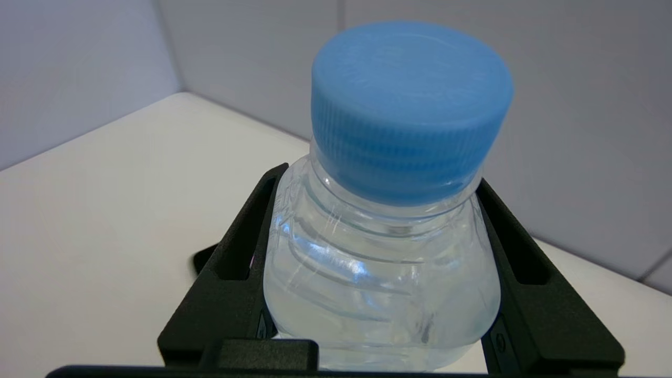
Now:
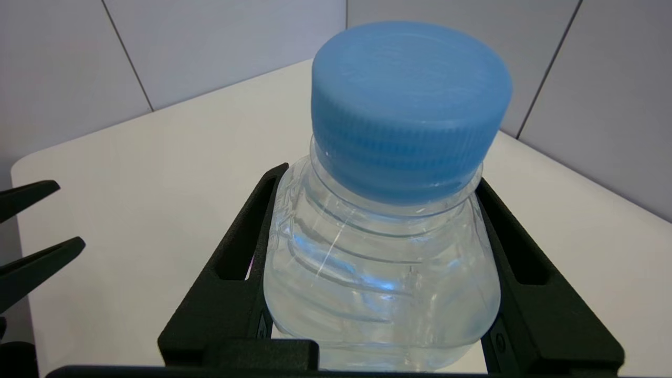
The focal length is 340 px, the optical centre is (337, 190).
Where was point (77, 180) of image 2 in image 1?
out of view
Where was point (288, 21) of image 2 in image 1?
[109, 70]
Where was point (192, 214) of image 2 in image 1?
out of view
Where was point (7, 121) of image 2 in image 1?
out of view
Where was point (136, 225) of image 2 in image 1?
out of view
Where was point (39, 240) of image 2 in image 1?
out of view
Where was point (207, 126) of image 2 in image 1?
[19, 198]
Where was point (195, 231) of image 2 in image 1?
out of view
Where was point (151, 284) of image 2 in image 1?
out of view
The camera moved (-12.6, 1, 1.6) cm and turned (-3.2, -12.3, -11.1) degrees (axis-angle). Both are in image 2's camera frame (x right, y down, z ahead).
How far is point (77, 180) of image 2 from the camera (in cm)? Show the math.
In image 1: out of view, so can't triangulate
Depth: about 47.7 cm
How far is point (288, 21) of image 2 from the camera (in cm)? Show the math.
In image 1: (109, 70)
Lens distortion: small
Without the rotation = (109, 70) rotated by (3.2, 12.3, 11.1) degrees = (224, 30)
Shift in x = 224 - 288 = -64 px
Pixels from centre = 224 - 337 = -113 px
Depth = (focal length * move right - pixels from centre * move ahead) / shift = (340 * (-12.6) - (-113) * 1.6) / (-64) = (-4284 - (-180.8)) / (-64) = -4103.2 / (-64) = 64.1 cm
